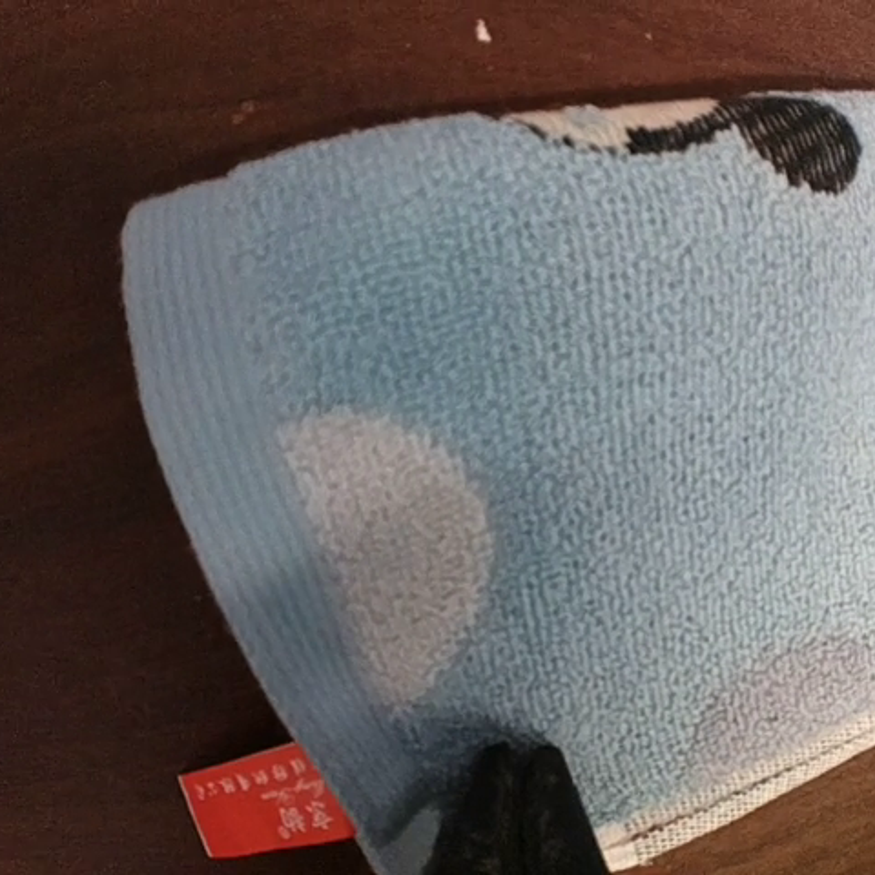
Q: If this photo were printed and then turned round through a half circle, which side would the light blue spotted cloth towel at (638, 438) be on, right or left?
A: Left.
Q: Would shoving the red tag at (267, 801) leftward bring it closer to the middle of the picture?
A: No.
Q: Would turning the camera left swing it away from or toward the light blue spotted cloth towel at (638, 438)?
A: Away from.
